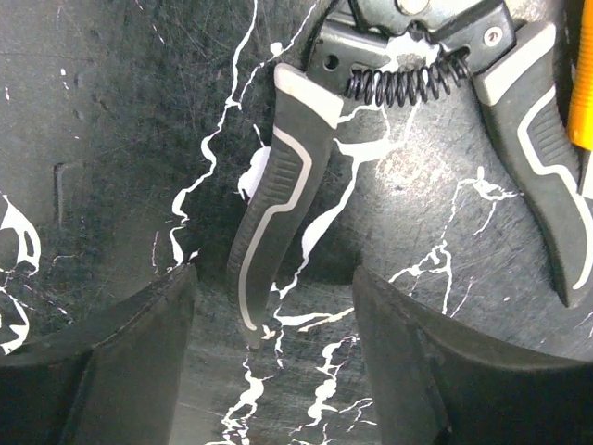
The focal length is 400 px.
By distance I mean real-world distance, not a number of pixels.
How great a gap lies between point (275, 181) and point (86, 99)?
2.39 inches

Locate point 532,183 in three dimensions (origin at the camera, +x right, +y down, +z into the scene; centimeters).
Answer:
(7.2, -1.2, 12.4)

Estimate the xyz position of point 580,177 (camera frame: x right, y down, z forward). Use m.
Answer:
(0.084, -0.013, 0.122)

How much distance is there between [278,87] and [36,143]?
0.254 ft

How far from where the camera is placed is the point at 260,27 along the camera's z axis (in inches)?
4.24

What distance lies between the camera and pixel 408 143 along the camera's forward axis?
0.126 m

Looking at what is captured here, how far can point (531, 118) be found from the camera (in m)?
0.112

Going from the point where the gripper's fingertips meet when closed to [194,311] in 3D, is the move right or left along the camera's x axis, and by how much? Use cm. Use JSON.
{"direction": "left", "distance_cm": 3.2}

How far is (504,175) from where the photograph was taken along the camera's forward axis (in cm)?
13.3

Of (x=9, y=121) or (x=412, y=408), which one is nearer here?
(x=412, y=408)

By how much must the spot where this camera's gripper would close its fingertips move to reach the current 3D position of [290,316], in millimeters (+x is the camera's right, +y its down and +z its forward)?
(6, 19, 12)

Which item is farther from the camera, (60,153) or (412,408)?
(60,153)

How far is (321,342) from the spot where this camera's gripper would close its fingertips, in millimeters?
42

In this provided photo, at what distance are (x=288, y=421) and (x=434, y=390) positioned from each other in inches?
5.62

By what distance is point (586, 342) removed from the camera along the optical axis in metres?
0.175

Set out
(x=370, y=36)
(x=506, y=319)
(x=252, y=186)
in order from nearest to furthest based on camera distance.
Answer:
(x=370, y=36) → (x=252, y=186) → (x=506, y=319)

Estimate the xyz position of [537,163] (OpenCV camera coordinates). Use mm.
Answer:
(71, -17, 120)

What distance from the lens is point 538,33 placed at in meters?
0.103

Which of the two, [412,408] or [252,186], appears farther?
[252,186]

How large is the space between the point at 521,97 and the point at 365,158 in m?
0.045

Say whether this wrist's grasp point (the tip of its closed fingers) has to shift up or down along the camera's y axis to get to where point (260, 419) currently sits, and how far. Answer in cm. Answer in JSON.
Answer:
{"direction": "down", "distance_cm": 7.7}

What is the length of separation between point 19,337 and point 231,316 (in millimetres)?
91

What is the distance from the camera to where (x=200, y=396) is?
0.184 metres

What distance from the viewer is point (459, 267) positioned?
15.2 cm

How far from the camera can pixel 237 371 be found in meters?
0.176

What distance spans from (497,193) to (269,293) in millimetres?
88

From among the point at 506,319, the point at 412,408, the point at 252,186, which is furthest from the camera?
the point at 506,319
